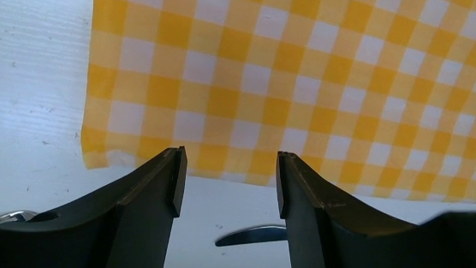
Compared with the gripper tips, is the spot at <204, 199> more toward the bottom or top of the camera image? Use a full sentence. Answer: The spot at <204, 199> is nearer the bottom of the camera image than the gripper tips.
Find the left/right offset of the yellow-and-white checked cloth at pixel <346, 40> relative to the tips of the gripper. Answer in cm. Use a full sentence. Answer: I need to move sideways to line up with the yellow-and-white checked cloth at pixel <346, 40>, and the move is 10.1 cm right.
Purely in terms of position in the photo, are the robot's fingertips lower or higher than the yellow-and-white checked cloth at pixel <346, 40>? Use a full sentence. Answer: In the photo, the robot's fingertips appear lower than the yellow-and-white checked cloth at pixel <346, 40>.
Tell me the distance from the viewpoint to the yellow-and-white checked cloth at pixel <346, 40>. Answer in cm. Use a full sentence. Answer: The yellow-and-white checked cloth at pixel <346, 40> sits 31.0 cm from the camera.
